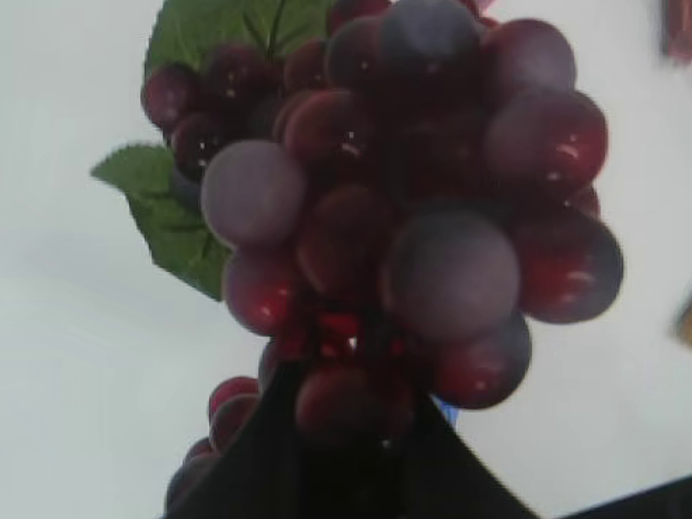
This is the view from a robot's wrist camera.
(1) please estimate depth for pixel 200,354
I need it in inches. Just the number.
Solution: 12.6
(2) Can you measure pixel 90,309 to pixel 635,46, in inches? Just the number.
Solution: 10.7
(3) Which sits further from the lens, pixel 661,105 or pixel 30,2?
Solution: pixel 661,105
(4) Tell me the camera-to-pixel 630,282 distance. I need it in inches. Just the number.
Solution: 13.3
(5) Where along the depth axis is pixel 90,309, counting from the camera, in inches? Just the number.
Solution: 12.2
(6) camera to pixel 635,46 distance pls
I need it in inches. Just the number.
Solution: 12.2
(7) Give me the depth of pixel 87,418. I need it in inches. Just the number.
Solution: 12.6
